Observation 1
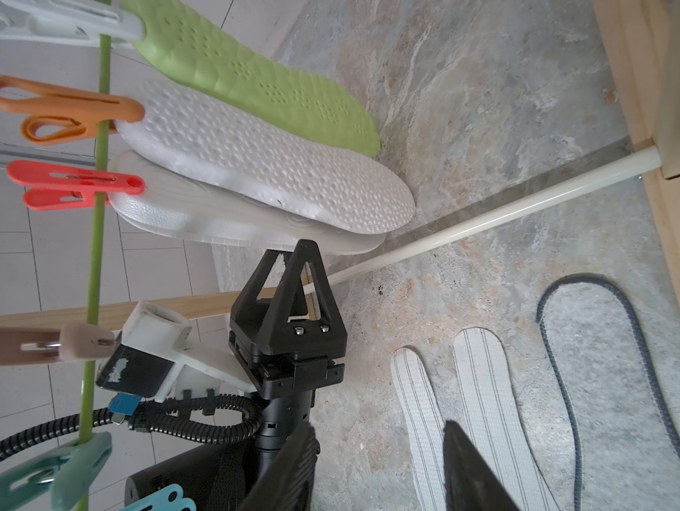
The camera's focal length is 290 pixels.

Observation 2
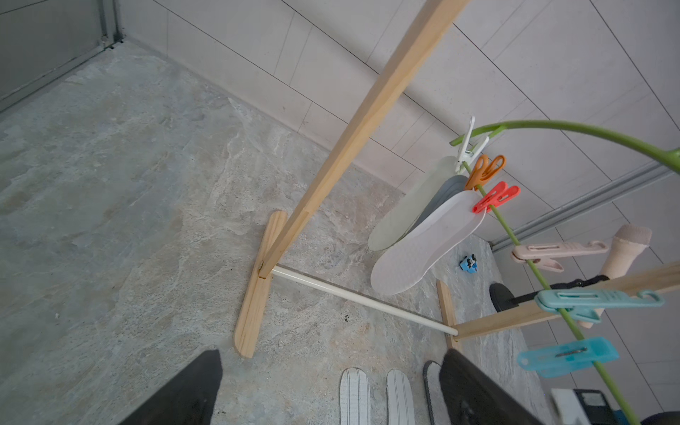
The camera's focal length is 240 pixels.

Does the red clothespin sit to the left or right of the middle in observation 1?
Left.
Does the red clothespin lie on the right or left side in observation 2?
Right.
